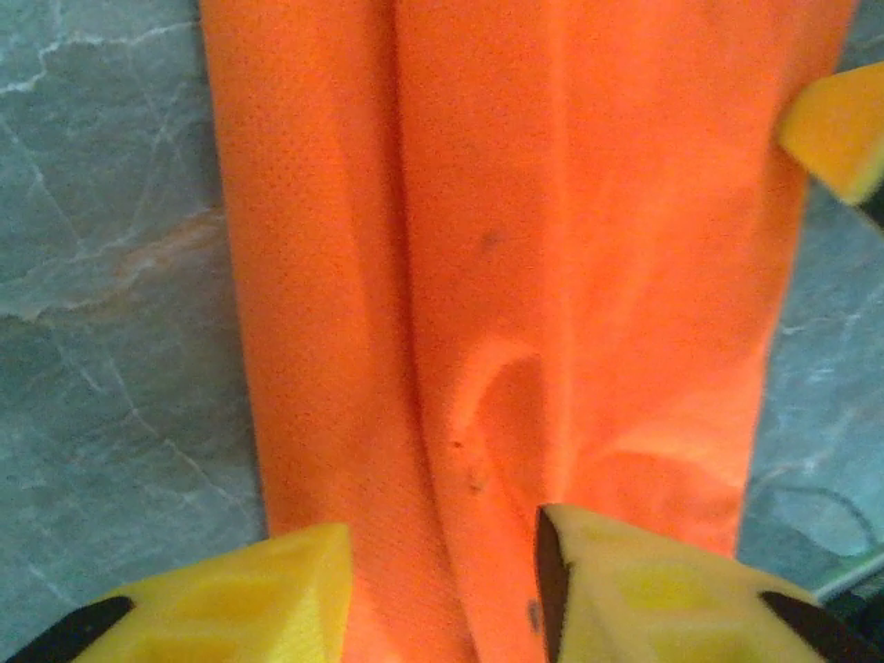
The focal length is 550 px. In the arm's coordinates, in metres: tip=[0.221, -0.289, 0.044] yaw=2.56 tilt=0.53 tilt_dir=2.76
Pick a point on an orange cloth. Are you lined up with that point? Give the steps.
Orange cloth: at (529, 203)
Going straight down, the gripper lands at: (381, 461)
Error right in the picture ~ 0.026 m
Error up in the picture ~ 0.052 m
Picture right, in the arm's axes = (cos(yaw), sin(yaw)) = (cos(2.56), sin(2.56)) = (-0.836, 0.549)
Picture up, in the arm's axes = (-sin(yaw), cos(yaw)) = (-0.549, -0.836)
Move = error right * picture right + error up * picture up = 0.026 * (-0.836, 0.549) + 0.052 * (-0.549, -0.836) = (-0.050, -0.029) m
Target = tip + move = (0.221, -0.289) + (-0.050, -0.029) = (0.171, -0.318) m
Distance to move = sqrt((-0.050)**2 + (-0.029)**2) = 0.058 m
Lined up (within 0.02 m)? 0.058 >= 0.02, so no
